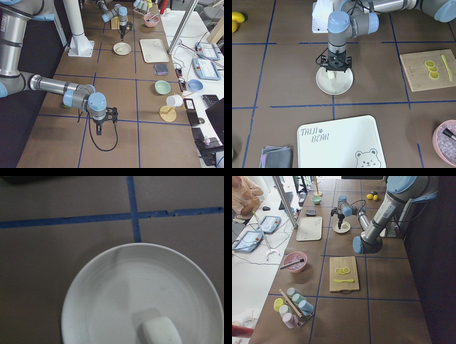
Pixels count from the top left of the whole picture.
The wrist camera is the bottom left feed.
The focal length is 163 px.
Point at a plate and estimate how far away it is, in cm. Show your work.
Pixel: (105, 298)
Opposite edges: (67, 293), (217, 293)
Apparent size = 217 - 67 = 150 px
True size: about 18.9 cm
Distance = focal length * true size / apparent size = 163 * 18.9 / 150 = 20.5 cm
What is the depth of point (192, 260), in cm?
23.7
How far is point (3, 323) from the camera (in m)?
0.22
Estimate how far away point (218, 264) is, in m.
0.24
